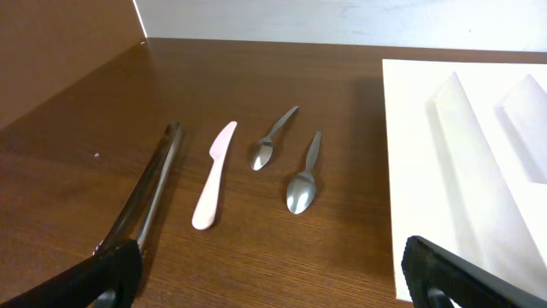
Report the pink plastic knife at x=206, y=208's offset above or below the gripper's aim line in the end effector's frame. Down 0.10 meters
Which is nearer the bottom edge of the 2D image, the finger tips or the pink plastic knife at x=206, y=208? The finger tips
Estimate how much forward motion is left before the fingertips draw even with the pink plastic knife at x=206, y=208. 0.15 meters
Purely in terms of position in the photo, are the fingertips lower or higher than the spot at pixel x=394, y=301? Higher
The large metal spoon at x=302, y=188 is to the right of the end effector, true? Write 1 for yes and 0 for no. 1
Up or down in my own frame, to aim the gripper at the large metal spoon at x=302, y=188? Down
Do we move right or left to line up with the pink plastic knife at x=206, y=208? Left
